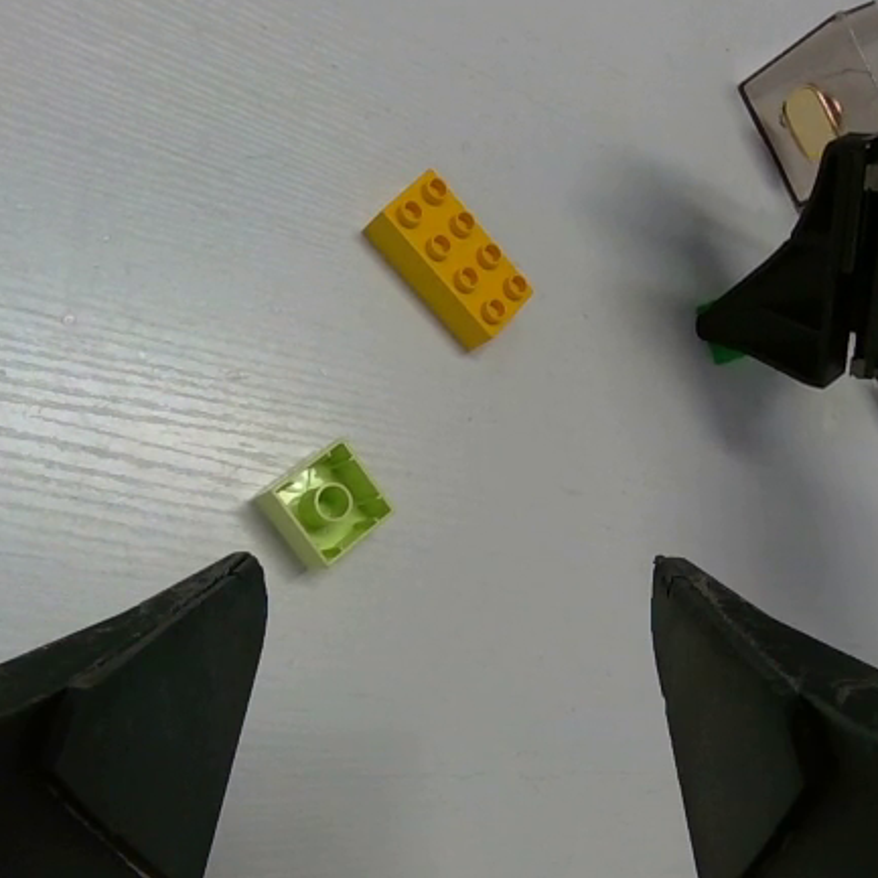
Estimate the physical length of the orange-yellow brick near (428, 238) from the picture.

My estimate is 62 millimetres.

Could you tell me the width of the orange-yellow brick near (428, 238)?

It measures about 35 millimetres.

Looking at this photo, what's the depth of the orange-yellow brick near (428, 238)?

Close to 300 millimetres.

